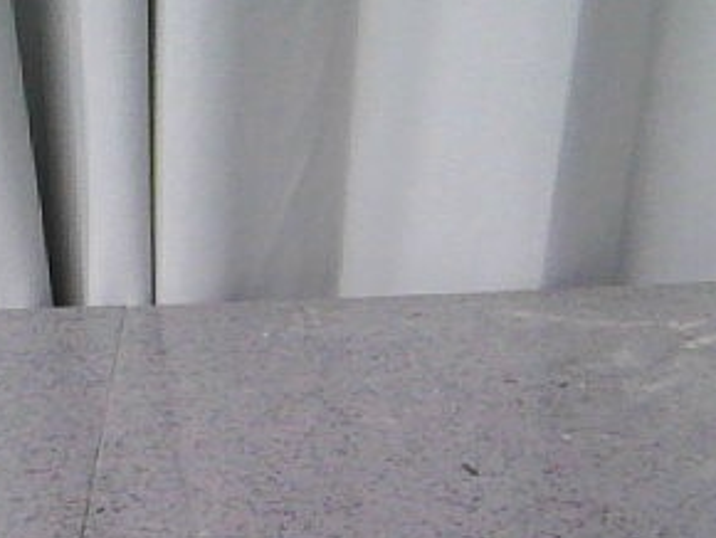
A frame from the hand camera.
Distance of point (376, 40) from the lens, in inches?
~26.3 inches.

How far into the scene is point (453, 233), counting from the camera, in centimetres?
~71.3 centimetres.

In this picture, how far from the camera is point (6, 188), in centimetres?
~66.9 centimetres.

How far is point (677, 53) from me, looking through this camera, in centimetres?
~70.0 centimetres.

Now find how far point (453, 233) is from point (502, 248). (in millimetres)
~29 millimetres.

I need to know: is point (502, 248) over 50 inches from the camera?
No.

